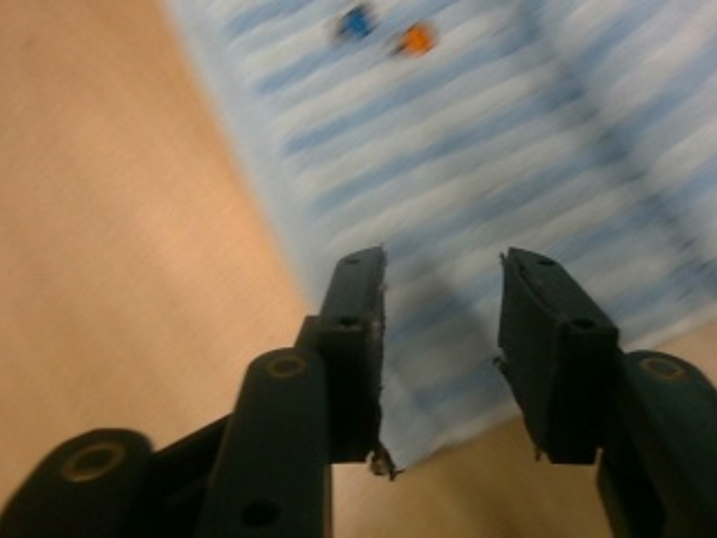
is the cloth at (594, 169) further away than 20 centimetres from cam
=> No.
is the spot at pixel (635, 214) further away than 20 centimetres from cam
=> No.
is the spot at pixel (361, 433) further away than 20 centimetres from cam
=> No.
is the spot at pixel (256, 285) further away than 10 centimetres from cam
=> Yes.
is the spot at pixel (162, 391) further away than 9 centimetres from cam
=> Yes.
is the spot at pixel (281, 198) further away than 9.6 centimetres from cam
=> Yes.
